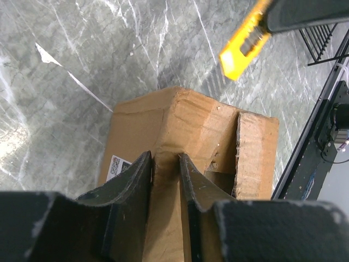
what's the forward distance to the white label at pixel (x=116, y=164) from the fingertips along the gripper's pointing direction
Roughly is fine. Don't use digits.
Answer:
Two centimetres.
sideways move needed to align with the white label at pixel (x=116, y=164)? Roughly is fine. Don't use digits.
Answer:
Left by five centimetres.
